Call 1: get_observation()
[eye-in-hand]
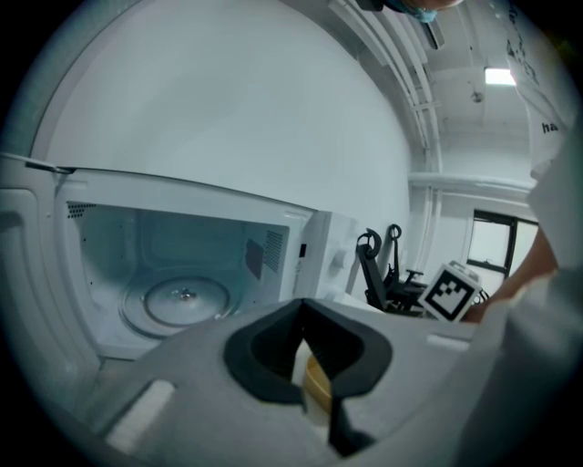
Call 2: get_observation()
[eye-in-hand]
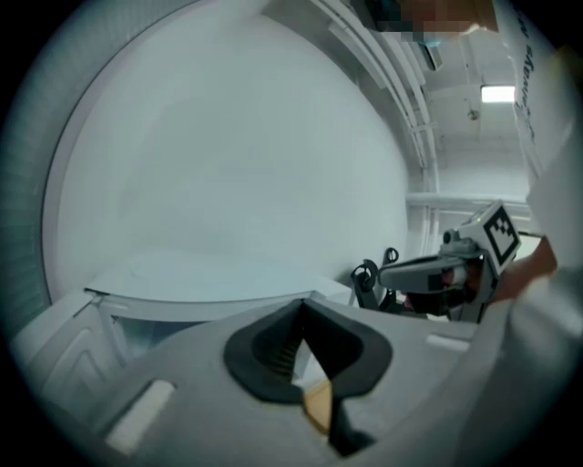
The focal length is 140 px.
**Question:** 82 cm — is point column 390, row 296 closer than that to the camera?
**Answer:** no

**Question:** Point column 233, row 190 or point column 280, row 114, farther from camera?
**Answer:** point column 280, row 114

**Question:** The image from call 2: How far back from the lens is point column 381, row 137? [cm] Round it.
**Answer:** 129 cm

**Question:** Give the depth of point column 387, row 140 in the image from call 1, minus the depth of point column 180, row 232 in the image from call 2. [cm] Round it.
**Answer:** 84 cm

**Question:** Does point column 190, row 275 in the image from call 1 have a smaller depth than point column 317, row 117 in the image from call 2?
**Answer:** yes

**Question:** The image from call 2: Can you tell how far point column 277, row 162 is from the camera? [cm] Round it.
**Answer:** 57 cm

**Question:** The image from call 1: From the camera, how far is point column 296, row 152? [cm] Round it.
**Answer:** 58 cm

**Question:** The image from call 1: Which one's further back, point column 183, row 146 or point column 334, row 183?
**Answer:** point column 334, row 183

